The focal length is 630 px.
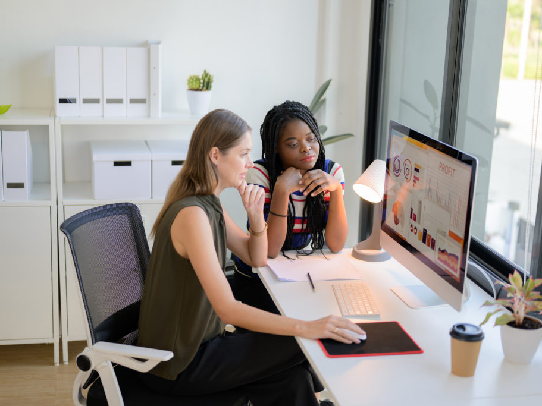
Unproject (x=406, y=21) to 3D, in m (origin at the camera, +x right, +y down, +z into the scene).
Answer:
(0.67, -0.90, 3.11)

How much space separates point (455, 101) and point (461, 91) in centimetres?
5

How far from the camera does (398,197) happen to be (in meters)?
2.01

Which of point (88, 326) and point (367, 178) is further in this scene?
point (367, 178)

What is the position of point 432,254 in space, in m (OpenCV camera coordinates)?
(0.47, 0.15, 1.81)

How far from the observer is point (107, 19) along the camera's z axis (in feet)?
10.3

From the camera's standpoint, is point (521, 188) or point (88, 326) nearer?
point (88, 326)

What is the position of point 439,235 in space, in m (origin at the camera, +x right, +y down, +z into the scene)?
(0.47, 0.09, 1.75)

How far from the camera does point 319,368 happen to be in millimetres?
1499

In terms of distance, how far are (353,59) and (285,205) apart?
4.88 ft

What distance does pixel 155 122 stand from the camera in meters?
2.97

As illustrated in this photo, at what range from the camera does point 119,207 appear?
6.48 feet

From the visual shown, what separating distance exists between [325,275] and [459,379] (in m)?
0.71

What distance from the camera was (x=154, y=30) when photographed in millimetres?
3208

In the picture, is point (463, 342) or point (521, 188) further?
point (521, 188)

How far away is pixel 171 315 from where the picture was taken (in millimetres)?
1762

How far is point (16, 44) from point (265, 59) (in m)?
1.25

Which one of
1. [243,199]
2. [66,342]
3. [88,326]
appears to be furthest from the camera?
[66,342]

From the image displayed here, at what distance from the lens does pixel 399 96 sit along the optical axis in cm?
322

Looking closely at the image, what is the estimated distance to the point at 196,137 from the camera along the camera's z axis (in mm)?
1895

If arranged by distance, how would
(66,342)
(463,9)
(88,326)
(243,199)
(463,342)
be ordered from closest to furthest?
1. (463,342)
2. (88,326)
3. (243,199)
4. (463,9)
5. (66,342)

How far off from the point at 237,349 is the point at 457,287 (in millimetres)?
637

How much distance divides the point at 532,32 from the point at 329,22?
4.39 ft
